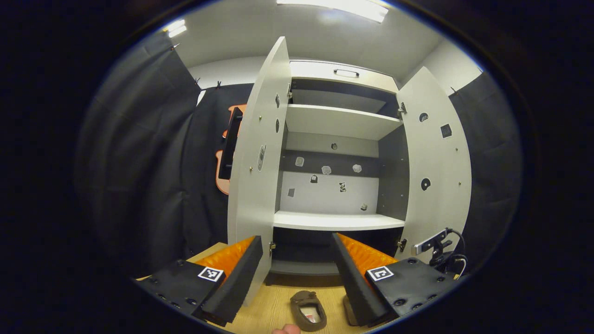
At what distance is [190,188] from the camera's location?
2.645 ft

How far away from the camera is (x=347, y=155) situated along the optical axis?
2.038ft

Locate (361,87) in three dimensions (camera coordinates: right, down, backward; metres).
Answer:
(0.282, -0.405, -0.505)

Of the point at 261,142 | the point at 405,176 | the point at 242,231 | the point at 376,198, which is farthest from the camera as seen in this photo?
the point at 376,198

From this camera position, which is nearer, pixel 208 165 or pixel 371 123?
pixel 371 123

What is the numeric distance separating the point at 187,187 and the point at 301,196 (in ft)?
2.491

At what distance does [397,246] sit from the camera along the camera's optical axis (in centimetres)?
35.8

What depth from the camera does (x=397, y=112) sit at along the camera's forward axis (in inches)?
18.64

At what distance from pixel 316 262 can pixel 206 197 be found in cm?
86.2

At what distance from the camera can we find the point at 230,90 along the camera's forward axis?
101.2 centimetres

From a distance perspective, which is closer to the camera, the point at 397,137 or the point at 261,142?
the point at 261,142

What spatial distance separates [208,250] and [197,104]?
46.90 inches

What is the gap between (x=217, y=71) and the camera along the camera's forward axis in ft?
3.401

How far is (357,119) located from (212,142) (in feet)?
3.069

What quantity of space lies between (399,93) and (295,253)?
897mm

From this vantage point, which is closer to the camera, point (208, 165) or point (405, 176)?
point (405, 176)

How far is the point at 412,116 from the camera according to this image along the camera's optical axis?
37.6cm

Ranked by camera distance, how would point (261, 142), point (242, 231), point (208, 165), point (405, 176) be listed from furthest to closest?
1. point (208, 165)
2. point (405, 176)
3. point (261, 142)
4. point (242, 231)

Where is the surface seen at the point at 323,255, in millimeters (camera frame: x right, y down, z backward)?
(117, 411, -525)

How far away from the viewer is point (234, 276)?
6.8 cm

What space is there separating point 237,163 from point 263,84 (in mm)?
163

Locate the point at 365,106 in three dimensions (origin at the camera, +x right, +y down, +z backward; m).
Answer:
(0.366, -0.375, -0.653)

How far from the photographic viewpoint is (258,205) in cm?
24.9
